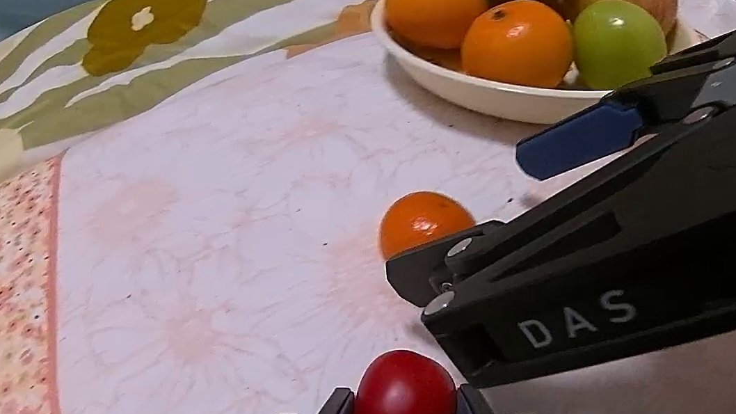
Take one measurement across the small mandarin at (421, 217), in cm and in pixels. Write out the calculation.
True size ≈ 3.1 cm
Edge pixels: (378, 234), (459, 203)
Size in pixels = sqrt((459 - 378)^2 + (234 - 203)^2) = 87 px
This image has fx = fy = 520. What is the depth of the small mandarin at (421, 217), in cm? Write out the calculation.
Distance from the camera = focal length * true size / size in pixels = 520 * 3.1 / 87 = 18.5 cm
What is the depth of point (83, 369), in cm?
18.8
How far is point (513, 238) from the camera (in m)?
0.103
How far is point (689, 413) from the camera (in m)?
0.159
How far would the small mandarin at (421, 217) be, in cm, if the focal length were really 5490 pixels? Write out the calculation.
Distance from the camera = focal length * true size / size in pixels = 5490 * 3.1 / 87 = 195.6 cm
